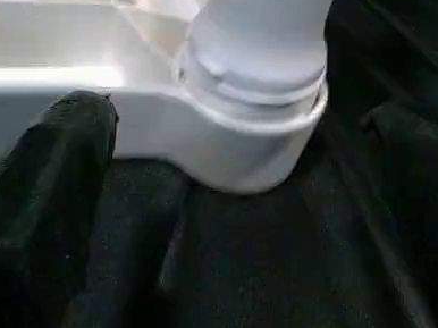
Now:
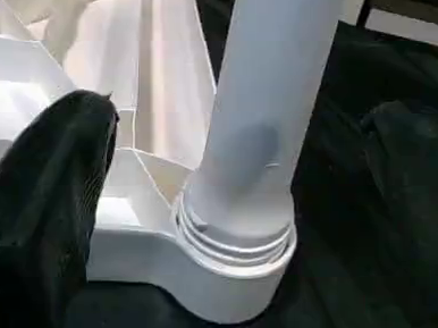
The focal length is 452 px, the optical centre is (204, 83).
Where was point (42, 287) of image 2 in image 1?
on the gripper
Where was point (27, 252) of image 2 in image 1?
on the gripper
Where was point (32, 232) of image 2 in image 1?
on the gripper
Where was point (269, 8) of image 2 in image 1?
out of view
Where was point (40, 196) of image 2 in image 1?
on the gripper
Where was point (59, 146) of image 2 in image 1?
on the gripper
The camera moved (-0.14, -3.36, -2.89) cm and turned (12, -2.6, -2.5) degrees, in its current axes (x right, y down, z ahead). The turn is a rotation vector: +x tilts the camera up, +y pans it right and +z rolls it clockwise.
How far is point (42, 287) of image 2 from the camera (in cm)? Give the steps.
In image 1: it moves with the camera, so can't triangulate
Depth ≈ 6.4 cm
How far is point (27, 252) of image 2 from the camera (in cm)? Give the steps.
In image 1: it moves with the camera, so can't triangulate
Depth ≈ 6.2 cm
